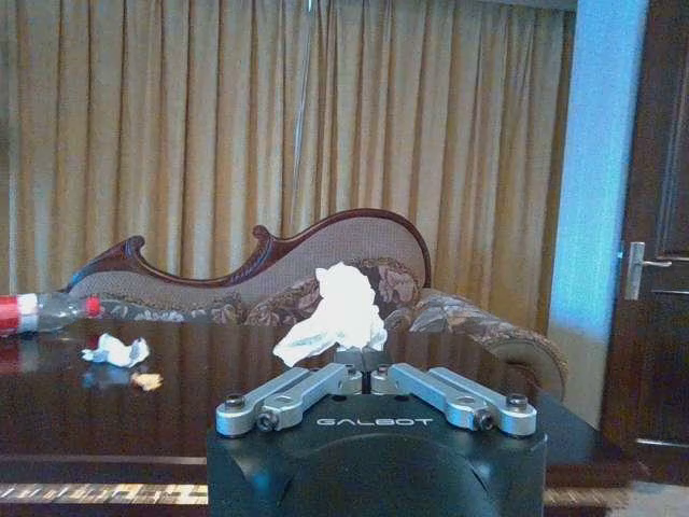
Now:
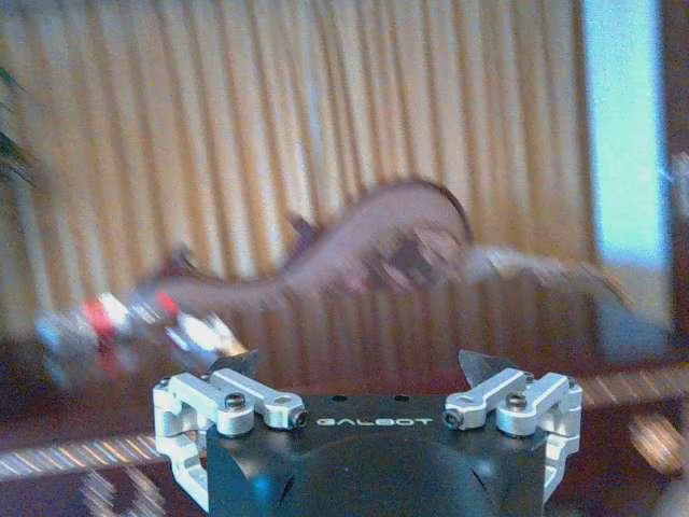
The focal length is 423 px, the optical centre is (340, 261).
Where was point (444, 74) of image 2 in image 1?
[431, 111]
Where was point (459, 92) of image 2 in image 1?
[443, 131]
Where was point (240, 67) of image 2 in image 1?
[231, 63]
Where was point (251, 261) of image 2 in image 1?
[206, 262]
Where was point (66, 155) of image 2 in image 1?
[27, 115]
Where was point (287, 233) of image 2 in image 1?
[248, 240]
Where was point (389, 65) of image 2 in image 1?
[380, 91]
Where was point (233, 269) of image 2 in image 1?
[185, 268]
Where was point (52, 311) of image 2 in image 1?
out of view
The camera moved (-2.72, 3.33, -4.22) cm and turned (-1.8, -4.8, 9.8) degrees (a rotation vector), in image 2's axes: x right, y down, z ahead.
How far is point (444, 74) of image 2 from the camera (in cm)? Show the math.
In image 1: (431, 111)
Lens distortion: small
With the camera's turn undone = (431, 111) rotated by (1.8, 4.8, -9.8) degrees = (441, 76)
Shift in x = 441 - 444 = -3 px, too small to triangulate
Depth by eye ≈ 247.8 cm
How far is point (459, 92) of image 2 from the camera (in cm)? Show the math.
In image 1: (443, 131)
Lens distortion: small
With the camera's turn undone = (443, 131) rotated by (1.8, 4.8, -9.8) degrees = (457, 94)
Shift in x = 457 - 459 = -2 px, too small to triangulate
Depth by eye ≈ 249.2 cm
